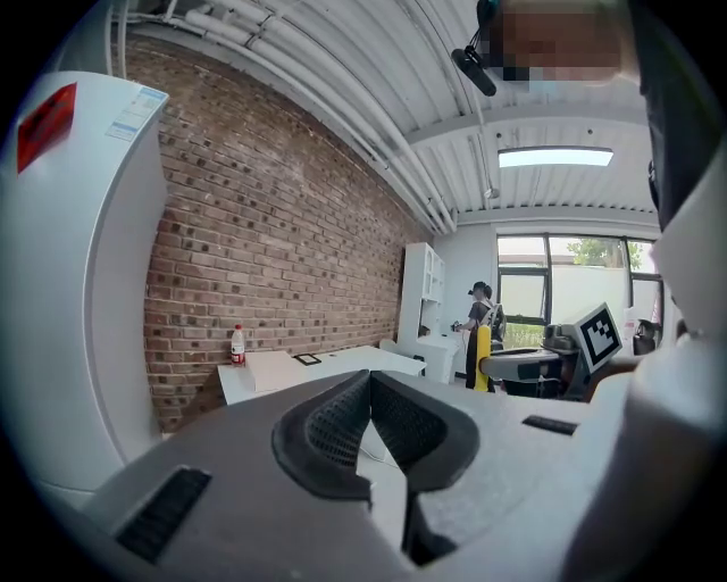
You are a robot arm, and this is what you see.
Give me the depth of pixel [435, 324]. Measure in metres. about 2.54 m
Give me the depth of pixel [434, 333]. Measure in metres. about 2.55 m
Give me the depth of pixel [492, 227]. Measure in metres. about 2.70 m
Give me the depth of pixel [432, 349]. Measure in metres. about 1.79 m
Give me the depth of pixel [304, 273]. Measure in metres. about 1.11 m
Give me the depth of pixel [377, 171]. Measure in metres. about 1.71 m
